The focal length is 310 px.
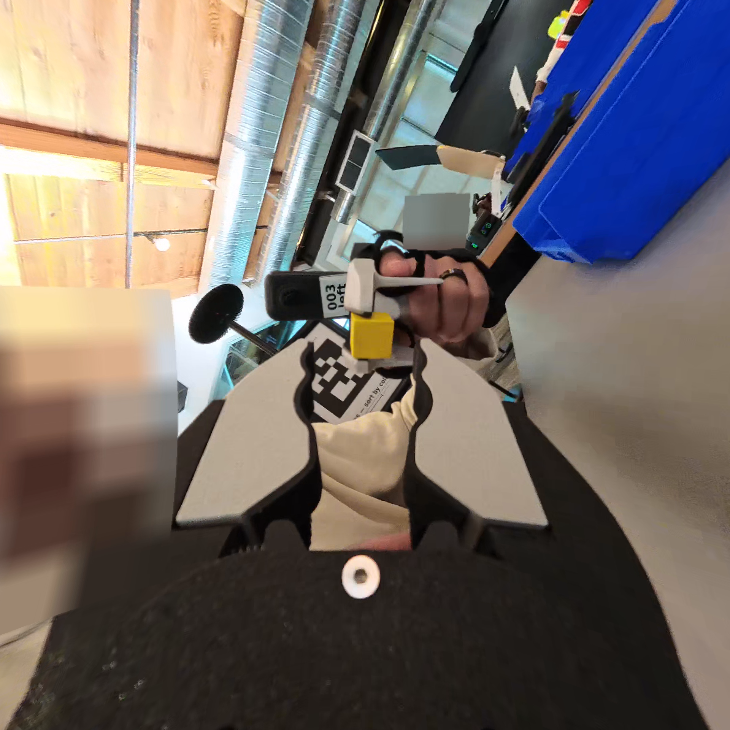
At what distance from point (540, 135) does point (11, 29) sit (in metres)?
2.649

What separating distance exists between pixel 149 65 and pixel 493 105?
300.0 cm

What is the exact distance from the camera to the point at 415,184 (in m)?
4.604

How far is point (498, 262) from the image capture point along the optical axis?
790 millimetres

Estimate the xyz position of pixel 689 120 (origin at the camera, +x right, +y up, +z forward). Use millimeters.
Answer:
(259, 196, 245)

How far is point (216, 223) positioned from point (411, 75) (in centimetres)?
343.2

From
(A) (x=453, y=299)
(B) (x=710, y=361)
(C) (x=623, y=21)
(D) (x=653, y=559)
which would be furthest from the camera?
(C) (x=623, y=21)

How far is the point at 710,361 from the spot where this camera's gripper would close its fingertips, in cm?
17.9

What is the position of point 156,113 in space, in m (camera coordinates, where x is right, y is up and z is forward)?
(-1.617, 1.947, 2.375)

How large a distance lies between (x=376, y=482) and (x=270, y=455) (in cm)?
39.4

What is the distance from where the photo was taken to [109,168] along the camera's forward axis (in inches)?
80.81

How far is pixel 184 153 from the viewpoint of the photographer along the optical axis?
2744 millimetres

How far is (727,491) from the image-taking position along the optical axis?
0.119 m

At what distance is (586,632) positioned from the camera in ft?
0.143

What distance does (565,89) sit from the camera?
0.678 m

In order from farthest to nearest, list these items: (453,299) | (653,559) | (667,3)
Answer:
1. (667,3)
2. (453,299)
3. (653,559)

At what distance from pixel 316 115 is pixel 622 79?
129.86 inches

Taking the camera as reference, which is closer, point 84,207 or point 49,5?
point 49,5

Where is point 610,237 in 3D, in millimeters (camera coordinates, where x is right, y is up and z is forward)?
(230, 119, 286)

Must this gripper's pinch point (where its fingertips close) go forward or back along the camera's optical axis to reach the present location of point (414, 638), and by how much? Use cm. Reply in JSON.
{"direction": "back", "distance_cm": 10.1}

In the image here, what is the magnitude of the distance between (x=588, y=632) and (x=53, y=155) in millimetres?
2814

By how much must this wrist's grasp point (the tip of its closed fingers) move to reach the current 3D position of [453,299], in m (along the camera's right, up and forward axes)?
(0.066, 0.039, 0.085)

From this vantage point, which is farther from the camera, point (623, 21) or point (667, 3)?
point (623, 21)

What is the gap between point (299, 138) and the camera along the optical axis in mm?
2996

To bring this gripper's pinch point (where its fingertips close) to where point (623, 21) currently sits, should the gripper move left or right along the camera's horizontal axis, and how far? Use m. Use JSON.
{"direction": "right", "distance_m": 0.517}

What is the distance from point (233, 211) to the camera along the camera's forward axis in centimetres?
279.8
